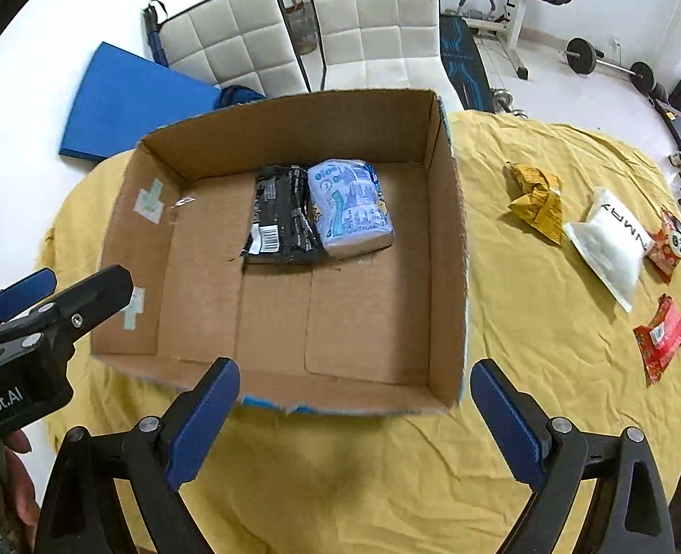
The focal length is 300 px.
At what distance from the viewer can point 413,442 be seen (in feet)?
0.813

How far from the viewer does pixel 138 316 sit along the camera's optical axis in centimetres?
29.1

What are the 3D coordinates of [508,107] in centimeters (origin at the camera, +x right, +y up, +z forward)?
(79.5, 81.7, 109.3)

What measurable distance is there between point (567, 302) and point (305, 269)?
0.293m

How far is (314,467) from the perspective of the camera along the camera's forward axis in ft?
0.835

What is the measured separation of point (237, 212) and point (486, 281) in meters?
0.290

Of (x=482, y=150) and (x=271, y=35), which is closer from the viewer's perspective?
(x=482, y=150)

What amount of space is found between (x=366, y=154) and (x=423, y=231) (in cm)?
10.6

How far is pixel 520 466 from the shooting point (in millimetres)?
64

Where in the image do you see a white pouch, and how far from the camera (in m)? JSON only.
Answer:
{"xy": [607, 244], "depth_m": 0.227}

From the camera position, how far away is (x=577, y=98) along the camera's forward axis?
114.7 cm

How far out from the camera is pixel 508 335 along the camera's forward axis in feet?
0.861

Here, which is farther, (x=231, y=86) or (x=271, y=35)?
(x=231, y=86)

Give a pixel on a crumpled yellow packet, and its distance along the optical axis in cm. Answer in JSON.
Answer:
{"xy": [538, 201], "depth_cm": 25.8}

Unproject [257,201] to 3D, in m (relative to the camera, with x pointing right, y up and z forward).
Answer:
(-0.091, 0.082, 0.311)

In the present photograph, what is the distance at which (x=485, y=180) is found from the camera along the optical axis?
30.3 centimetres

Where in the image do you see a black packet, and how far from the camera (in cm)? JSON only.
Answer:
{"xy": [281, 215], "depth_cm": 30.4}

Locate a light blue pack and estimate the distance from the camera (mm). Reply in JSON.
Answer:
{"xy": [349, 205], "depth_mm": 270}

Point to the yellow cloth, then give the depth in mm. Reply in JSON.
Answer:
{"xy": [525, 312], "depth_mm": 265}

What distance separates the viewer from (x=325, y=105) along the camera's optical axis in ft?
0.801

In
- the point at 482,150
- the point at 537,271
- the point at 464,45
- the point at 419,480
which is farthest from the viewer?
the point at 464,45

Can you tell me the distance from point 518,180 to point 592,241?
116 mm

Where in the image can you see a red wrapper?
[658,336]
